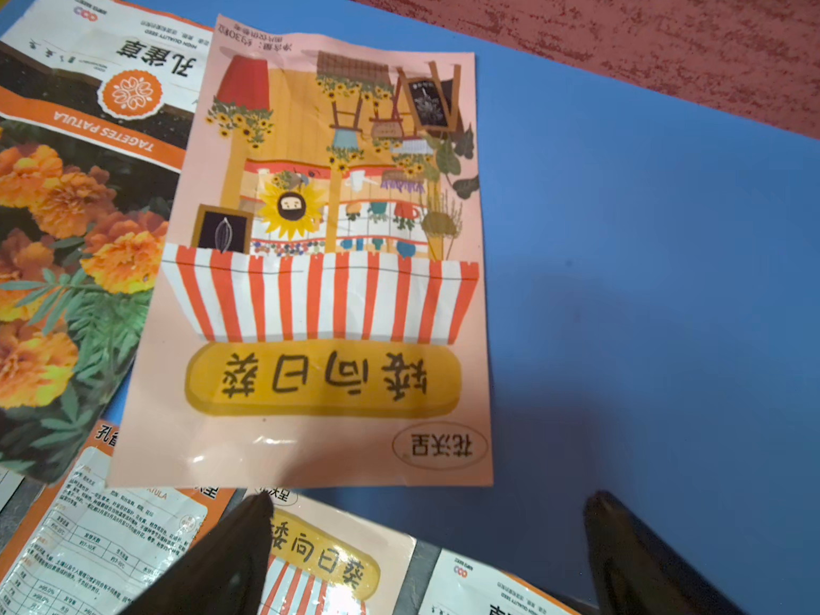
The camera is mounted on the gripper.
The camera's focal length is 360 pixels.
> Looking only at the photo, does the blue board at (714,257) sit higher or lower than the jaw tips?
higher
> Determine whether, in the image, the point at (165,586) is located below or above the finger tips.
below
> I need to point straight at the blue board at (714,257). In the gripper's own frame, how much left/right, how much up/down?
right: 0.116 m, up: 0.042 m
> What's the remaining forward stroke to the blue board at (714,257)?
0.075 m
